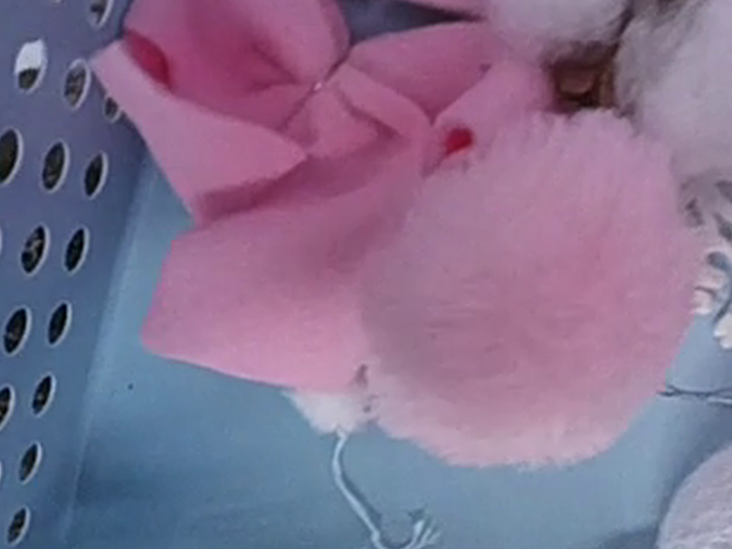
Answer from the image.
Seen from the camera, does reaching the pink felt bow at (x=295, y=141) from its right put the hand between the pink pom-pom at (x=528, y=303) and the pink felt bow?
=> yes
After img = np.flipud(img), which side of the pink pom-pom is the pink felt bow on, right or left?
=> left
Starting a slow downward pan at the top of the picture, which would a viewer see before the other: the pink pom-pom or the pink felt bow?
=> the pink felt bow
